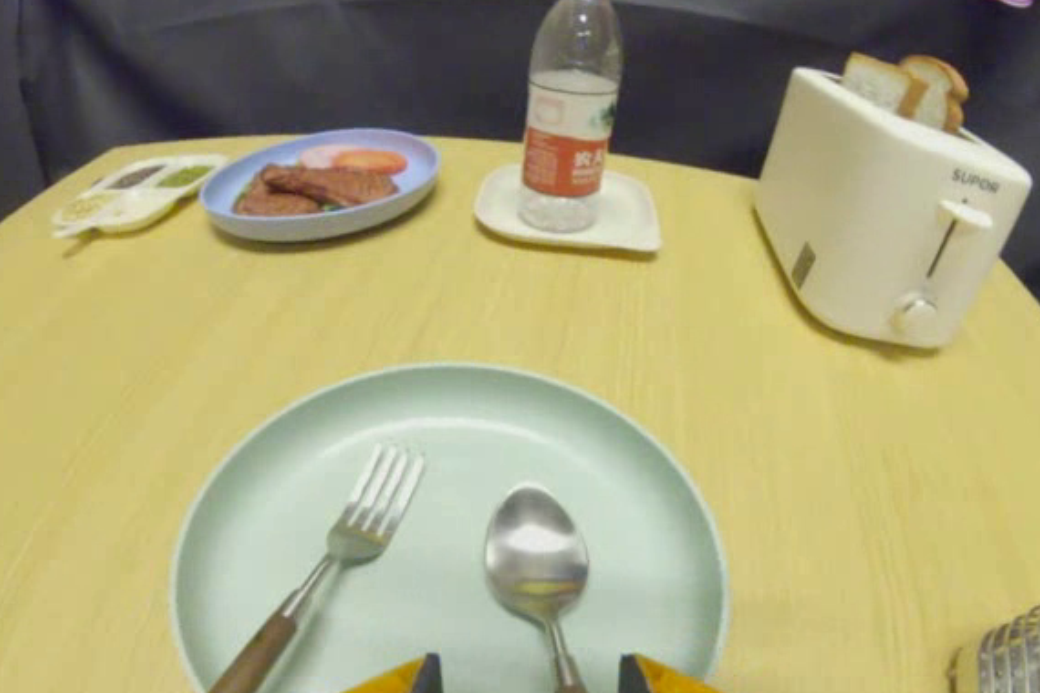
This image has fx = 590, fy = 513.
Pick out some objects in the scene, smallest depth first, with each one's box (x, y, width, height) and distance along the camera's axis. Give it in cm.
- bread slice: [898, 55, 71, 78], 26.7 cm
- bread slice: [841, 53, 80, 62], 28.6 cm
- white toaster: [755, 69, 276, 279], 28.8 cm
- brown meat: [259, 166, 139, 40], 40.6 cm
- blue oval plate: [199, 128, 241, 115], 40.9 cm
- white square dish: [474, 162, 186, 91], 45.0 cm

